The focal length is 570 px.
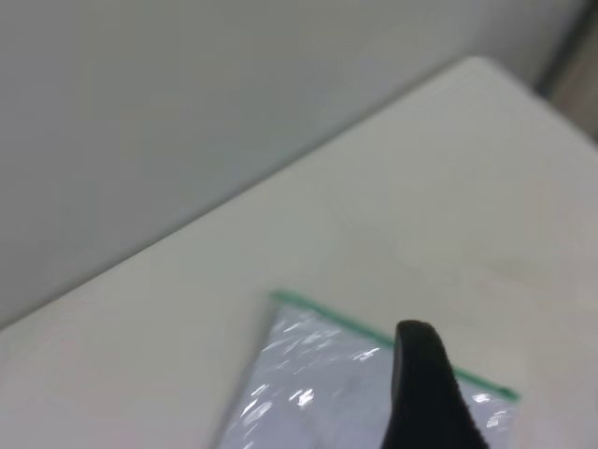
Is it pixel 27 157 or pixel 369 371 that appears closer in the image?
pixel 27 157

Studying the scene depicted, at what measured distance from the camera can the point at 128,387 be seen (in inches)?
26.21

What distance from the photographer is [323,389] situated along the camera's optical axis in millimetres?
688

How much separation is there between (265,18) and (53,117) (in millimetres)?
229

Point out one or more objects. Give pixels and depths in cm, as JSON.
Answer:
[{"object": "grey wall", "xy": [187, 112], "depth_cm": 61.3}, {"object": "bag", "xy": [299, 393], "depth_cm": 68.2}]

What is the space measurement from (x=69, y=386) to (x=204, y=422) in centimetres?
15.9

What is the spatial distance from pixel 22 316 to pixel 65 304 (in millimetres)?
50

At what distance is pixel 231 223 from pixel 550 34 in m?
0.854

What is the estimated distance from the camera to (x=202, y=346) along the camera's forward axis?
27.53 inches

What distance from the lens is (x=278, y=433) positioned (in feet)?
2.157

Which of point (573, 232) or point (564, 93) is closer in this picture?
point (573, 232)

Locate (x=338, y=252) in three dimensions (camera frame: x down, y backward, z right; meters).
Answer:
(0.029, -0.786, 0.046)

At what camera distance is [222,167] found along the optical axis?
0.746m

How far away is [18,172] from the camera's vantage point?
1.703 feet

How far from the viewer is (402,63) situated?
0.868m

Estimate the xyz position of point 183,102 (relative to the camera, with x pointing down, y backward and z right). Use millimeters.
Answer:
(-134, -596, -126)

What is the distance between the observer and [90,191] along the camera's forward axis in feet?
1.985

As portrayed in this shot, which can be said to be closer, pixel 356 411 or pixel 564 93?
pixel 356 411
